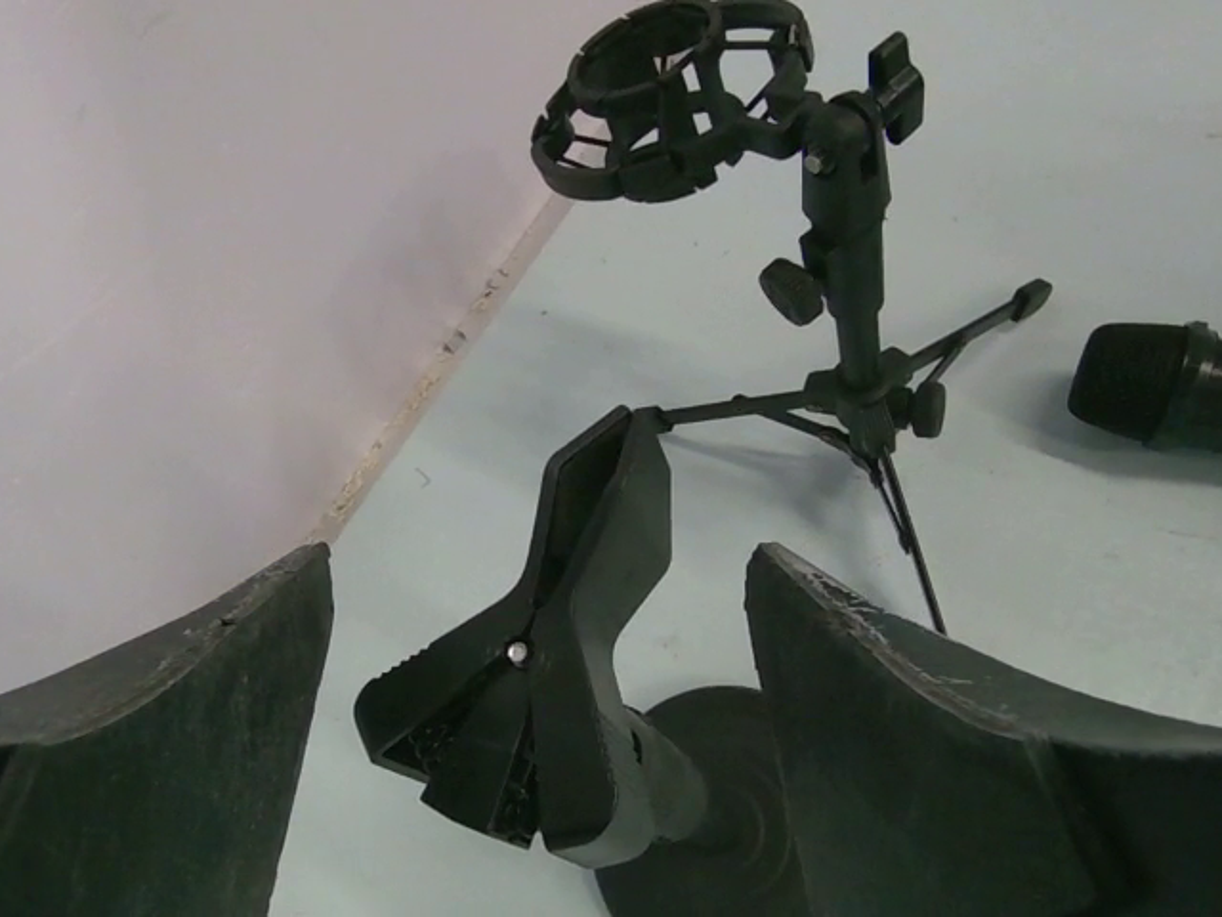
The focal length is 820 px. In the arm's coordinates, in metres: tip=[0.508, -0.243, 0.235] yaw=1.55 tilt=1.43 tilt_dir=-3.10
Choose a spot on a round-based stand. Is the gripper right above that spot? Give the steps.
Round-based stand: pixel (730, 877)
Spot straight below the gripper: (539, 564)
Offset right in the image ≈ -0.010 m (as if seen from straight overhead; perspective puts the point's pixel right of the landing spot)
Offset up in the image ≈ -0.037 m
Image right, in the arm's axes = (cos(yaw), sin(yaw)) = (cos(1.55), sin(1.55)) = (0.021, 1.000)
Image up, in the arm's axes = (-sin(yaw), cos(yaw)) = (-1.000, 0.021)
Move = offset right × image right + offset up × image up = -0.010 × (0.021, 1.000) + (-0.037) × (-1.000, 0.021) = (0.037, -0.011) m
Goal = tip + move = (0.508, -0.243) + (0.037, -0.011) = (0.545, -0.254) m
Length of the move = √(0.037² + (-0.011)²) = 0.039 m
Lined up (within 0.02 m)? 0.039 ≥ 0.02, so no
